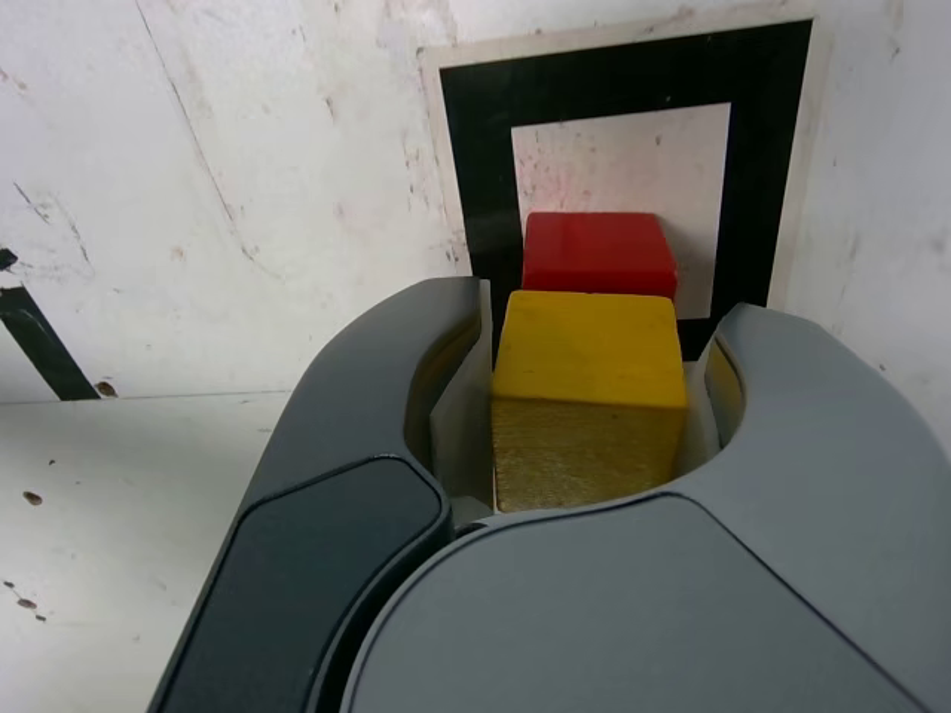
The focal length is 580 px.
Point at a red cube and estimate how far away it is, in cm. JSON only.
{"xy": [599, 253], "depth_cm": 15.5}
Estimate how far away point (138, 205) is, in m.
0.19
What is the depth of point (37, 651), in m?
0.40
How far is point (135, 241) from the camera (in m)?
0.20
